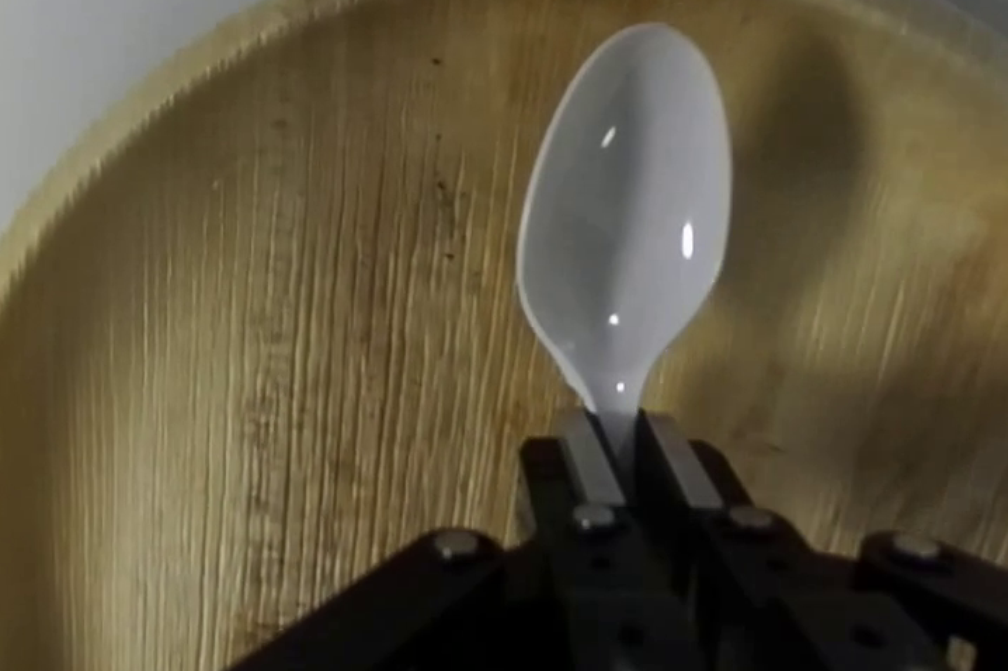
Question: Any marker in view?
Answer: No

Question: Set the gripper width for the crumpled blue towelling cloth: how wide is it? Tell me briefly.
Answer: This photo doesn't show any crumpled blue towelling cloth.

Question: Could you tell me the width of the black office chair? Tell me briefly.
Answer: I don't see the black office chair anywhere in the frame.

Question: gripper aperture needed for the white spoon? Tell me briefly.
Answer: roughly 3.6 cm

